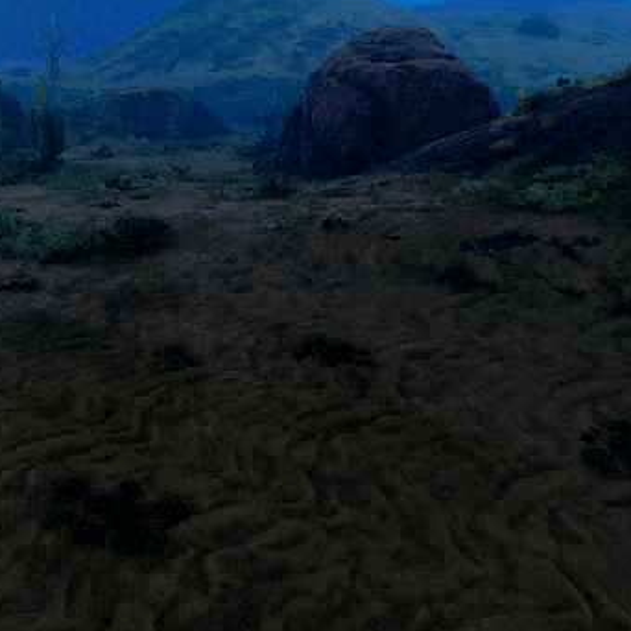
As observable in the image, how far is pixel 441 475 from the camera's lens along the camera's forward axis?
369 cm

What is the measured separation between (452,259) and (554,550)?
4.60m

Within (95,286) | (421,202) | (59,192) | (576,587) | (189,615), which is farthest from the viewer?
(59,192)

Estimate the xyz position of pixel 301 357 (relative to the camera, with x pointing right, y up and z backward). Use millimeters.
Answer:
(-141, -385, -5203)

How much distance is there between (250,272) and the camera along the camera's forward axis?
25.5 feet

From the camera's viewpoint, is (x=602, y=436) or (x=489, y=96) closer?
(x=602, y=436)

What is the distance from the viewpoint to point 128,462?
3.56 meters

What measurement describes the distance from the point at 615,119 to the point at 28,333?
10.2 meters

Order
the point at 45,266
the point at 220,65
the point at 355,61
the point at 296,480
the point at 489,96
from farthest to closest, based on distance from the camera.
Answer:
the point at 220,65 → the point at 355,61 → the point at 489,96 → the point at 45,266 → the point at 296,480

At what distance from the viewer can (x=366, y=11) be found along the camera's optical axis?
84491 mm

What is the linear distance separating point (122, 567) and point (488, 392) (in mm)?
3112

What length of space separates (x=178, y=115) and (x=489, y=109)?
95.0 feet

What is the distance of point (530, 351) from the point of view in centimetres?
549

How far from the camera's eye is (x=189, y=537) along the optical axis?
2943mm

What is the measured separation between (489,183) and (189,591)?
26.4ft

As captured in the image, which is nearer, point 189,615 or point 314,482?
point 189,615

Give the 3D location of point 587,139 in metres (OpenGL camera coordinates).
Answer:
(4.42, 2.80, -11.37)

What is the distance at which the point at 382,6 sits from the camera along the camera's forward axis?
88114 mm

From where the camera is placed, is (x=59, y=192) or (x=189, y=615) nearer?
(x=189, y=615)

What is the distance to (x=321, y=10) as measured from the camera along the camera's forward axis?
83.0 m

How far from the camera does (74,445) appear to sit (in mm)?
3710

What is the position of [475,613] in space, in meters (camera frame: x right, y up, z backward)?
(0.73, -1.37, -2.66)

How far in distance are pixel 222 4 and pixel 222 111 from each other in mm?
28666
